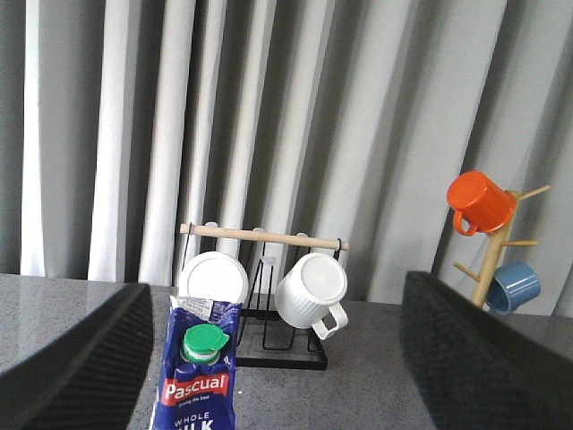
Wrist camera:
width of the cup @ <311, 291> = 10.3 centimeters
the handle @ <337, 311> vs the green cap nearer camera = the green cap
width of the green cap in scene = 3.3 centimeters
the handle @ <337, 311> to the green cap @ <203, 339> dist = 27.8 centimeters
